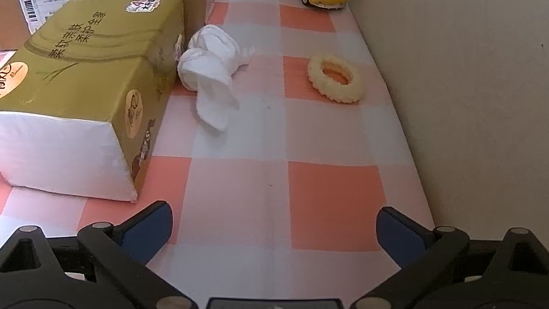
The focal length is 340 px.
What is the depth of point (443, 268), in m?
0.07
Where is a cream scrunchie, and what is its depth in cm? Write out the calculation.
Pixel: (353, 91)
Opposite edges: (308, 65), (363, 92)
Span in pixels = sqrt((363 - 308)^2 + (92 - 65)^2) = 61 px
Actual span ≈ 4.6 cm
Depth = focal length * actual span / span in pixels = 340 * 4.6 / 61 = 25.6 cm
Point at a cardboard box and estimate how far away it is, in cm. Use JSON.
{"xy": [15, 13], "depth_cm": 22.5}
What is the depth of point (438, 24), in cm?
19.7
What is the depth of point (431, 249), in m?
0.08
